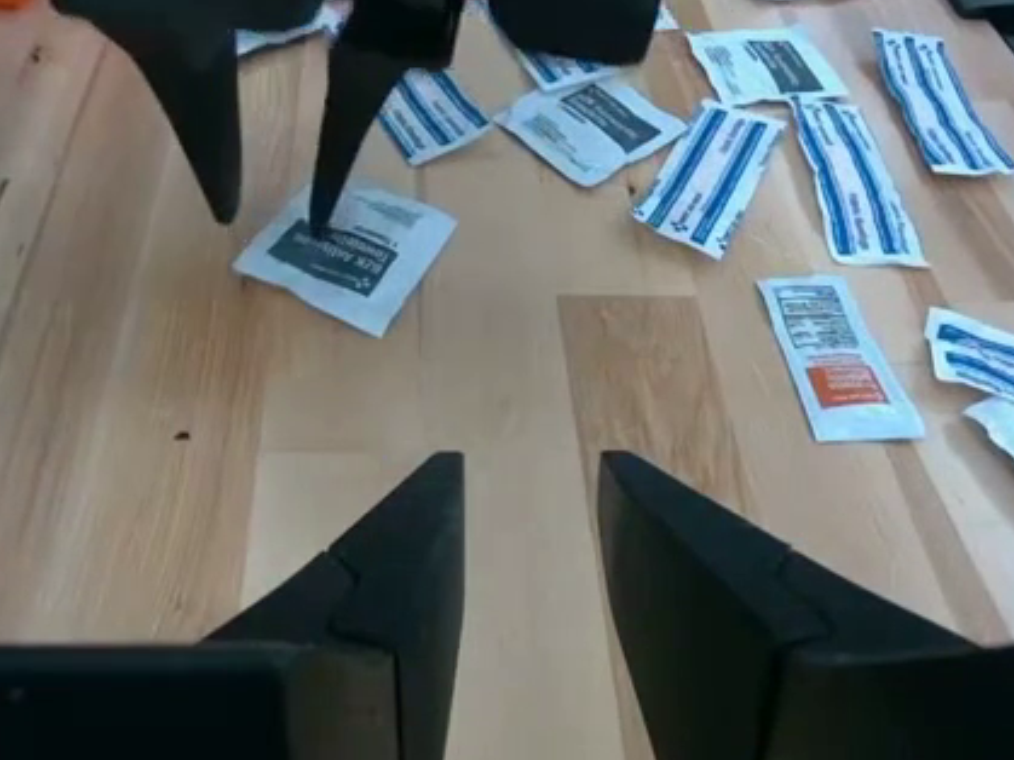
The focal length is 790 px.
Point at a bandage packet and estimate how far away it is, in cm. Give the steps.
Position in the image: (693, 204)
Edge pixels: (670, 154), (751, 193)
Size in pixels = sqrt((751 - 670)^2 + (193 - 154)^2) = 90 px
Actual size ≈ 3.3 cm
Depth = focal length * actual size / size in pixels = 790 * 3.3 / 90 = 29.0 cm
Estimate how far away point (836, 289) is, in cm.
26.1
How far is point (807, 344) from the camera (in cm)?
24.6
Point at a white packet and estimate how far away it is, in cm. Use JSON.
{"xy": [860, 410], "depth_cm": 23.3}
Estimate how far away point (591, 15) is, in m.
0.177
